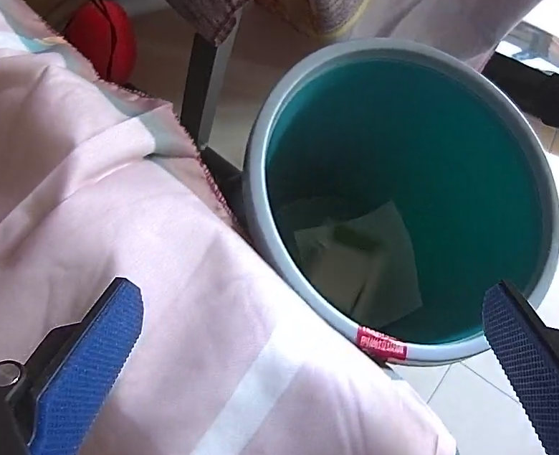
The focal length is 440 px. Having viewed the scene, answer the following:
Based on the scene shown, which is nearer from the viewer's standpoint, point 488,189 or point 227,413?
point 227,413

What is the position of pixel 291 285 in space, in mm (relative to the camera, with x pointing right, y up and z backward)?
(6, -31, -233)

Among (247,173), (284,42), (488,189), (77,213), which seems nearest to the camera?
(77,213)

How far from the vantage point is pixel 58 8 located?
0.579 meters

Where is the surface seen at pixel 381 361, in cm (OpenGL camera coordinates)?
(5.5, -7.6, -23.3)

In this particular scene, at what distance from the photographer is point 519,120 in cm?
30.5

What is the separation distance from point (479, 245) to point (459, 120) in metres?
0.114

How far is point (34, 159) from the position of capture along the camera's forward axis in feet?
0.485

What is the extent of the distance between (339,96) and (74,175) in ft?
0.811

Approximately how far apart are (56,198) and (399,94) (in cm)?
29.3

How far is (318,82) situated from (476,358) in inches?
23.24

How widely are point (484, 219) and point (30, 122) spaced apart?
1.166ft

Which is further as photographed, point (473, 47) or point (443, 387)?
point (443, 387)

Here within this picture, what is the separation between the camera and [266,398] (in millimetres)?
152

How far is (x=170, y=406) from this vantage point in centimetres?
14.0

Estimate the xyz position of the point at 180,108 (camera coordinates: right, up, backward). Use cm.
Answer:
(-17.5, 20.2, -73.3)

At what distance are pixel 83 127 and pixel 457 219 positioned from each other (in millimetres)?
351

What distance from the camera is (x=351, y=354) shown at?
0.583 ft

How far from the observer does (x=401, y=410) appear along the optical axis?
0.553ft

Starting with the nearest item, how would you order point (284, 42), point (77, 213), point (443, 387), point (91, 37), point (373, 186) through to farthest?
point (77, 213) < point (373, 186) < point (91, 37) < point (443, 387) < point (284, 42)

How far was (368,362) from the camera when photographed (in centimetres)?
18.2

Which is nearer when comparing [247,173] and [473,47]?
[247,173]

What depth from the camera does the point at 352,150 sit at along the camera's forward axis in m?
0.429
